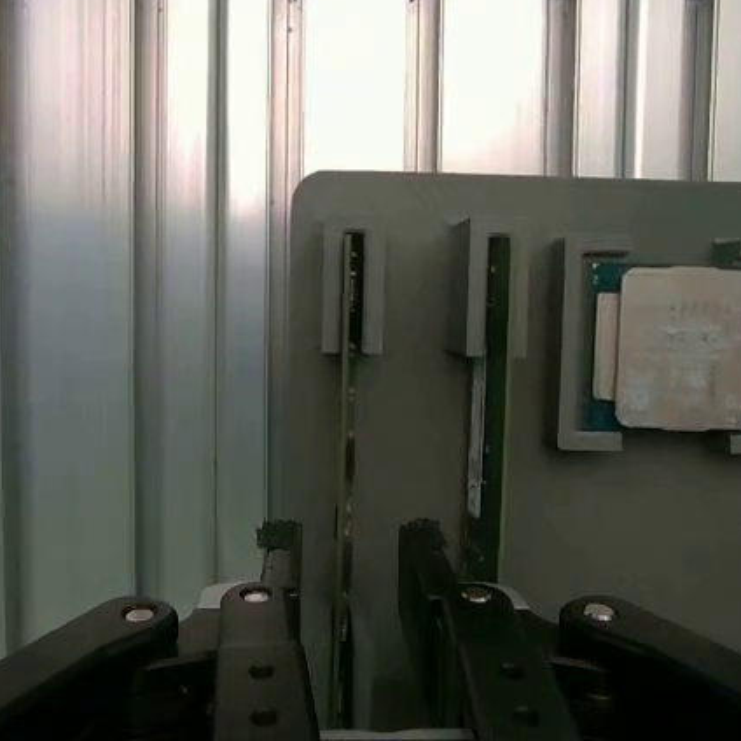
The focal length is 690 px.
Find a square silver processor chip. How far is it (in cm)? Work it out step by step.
Position in the image: (689, 325)
Edge pixels: (686, 431), (693, 268)
Span in pixels = √((693 - 686)² + (431 - 268)²) = 163 px
Physical span ≈ 4.3 cm
Depth = focal length × physical span / span in pixels = 690 × 4.3 / 163 = 18.2 cm
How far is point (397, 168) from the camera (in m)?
0.200
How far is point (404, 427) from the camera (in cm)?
19.4
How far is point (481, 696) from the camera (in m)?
0.079
